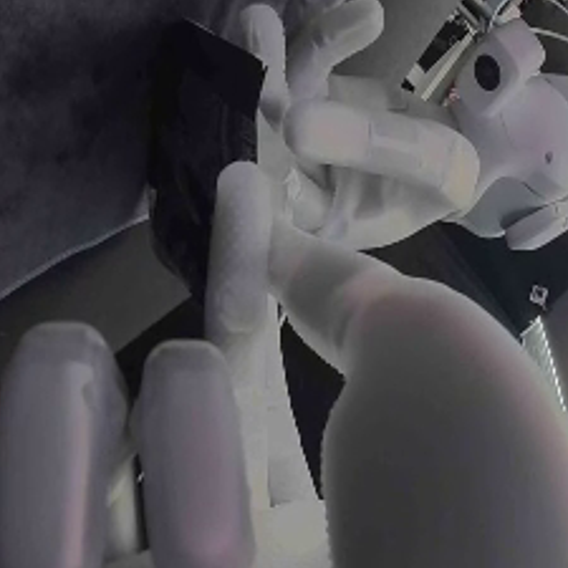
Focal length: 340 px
The surface at (549, 306) has a depth from the camera of 95.5 inches.
Measured from the camera, the farther of the surface at (109, 256) and the surface at (402, 34) is the surface at (402, 34).
The surface at (225, 21) lies at a distance from the surface at (402, 34) of about 14.0 inches.
Along the optical axis, the surface at (511, 281) is offset behind the surface at (84, 157) by 92.0 inches.
The surface at (97, 160) sits 7.1 inches from the camera.
Looking through the camera, the surface at (225, 21) is about 7.6 inches away.
